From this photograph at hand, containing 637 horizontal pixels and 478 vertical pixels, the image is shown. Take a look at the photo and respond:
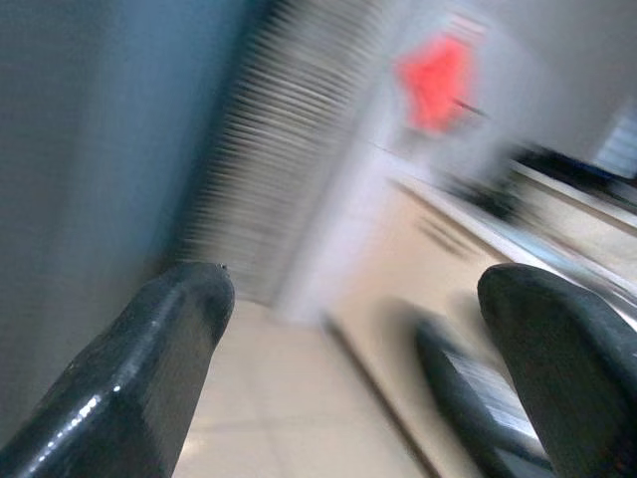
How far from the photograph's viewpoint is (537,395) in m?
0.07

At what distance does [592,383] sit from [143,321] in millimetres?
73

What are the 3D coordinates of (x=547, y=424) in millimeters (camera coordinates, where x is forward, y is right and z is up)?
(71, 39, -32)

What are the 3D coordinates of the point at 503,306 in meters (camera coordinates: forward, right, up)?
(0.090, 0.040, -0.014)

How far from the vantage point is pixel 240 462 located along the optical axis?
2.769ft

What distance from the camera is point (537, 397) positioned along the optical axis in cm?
7.4

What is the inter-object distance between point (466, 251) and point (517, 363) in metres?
0.90

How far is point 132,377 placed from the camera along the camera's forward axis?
0.06 metres

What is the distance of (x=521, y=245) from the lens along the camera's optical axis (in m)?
0.90

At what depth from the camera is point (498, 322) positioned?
9.1 cm

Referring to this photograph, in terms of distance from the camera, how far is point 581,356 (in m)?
0.07

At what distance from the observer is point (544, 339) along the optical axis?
0.08 meters

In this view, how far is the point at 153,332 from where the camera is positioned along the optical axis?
6.5 centimetres

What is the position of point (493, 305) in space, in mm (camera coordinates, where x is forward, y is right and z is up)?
(94, 40, -15)
